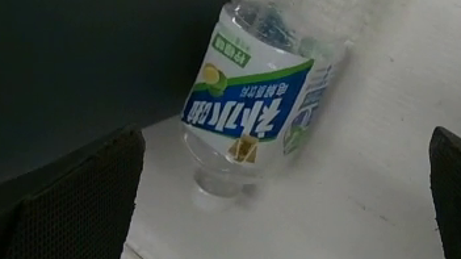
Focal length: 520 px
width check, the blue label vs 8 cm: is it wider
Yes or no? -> No
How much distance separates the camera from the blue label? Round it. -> 27 cm
